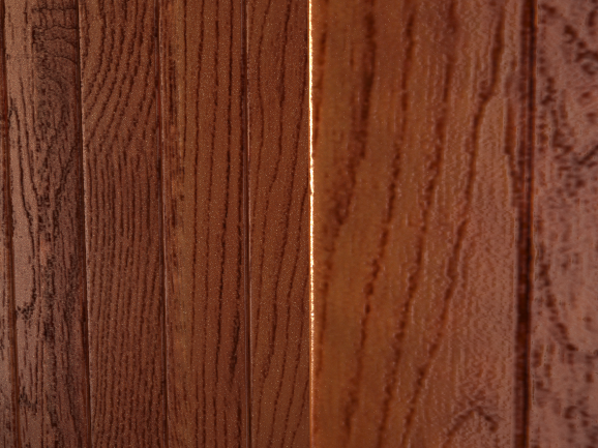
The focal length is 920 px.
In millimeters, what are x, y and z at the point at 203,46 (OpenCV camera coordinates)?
(-114, -213, 1091)

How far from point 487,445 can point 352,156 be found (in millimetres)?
138

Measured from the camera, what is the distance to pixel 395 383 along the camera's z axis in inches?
16.2

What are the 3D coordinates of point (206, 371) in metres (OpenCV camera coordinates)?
(-0.11, 0.18, 1.15)

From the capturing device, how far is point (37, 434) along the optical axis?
4.15 ft

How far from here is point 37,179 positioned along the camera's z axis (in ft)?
3.97

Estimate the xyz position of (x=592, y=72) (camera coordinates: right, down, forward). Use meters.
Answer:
(0.12, -0.06, 0.36)

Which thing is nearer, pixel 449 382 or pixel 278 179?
pixel 449 382

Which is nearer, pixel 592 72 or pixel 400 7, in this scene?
pixel 592 72

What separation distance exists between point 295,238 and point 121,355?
0.30 meters

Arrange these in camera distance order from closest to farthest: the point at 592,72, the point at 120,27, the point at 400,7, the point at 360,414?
the point at 592,72 < the point at 400,7 < the point at 360,414 < the point at 120,27

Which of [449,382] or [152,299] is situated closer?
[449,382]

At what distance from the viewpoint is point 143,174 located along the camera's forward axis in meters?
1.15

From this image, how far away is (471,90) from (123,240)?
844 mm

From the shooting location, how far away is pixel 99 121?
45.7 inches

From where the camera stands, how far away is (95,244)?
1.19m

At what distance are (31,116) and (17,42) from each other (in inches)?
3.8

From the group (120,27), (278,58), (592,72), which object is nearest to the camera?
(592,72)

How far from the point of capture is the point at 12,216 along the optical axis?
1.23 metres

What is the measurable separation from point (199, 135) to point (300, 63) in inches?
6.2

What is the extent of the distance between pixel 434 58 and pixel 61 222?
2.95ft

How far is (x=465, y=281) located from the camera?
0.39 m

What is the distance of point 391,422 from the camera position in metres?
0.41
